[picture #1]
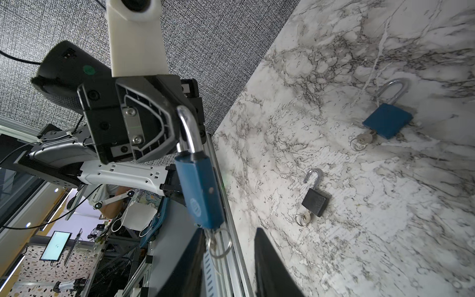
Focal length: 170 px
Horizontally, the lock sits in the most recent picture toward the right.
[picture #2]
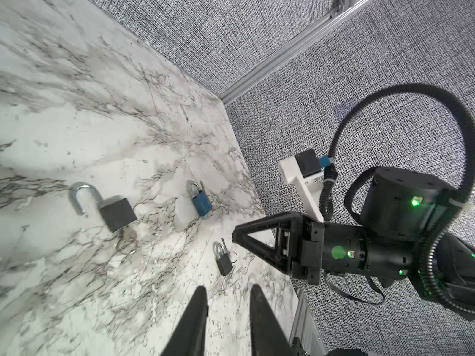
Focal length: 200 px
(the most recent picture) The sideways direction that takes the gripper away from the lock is right.
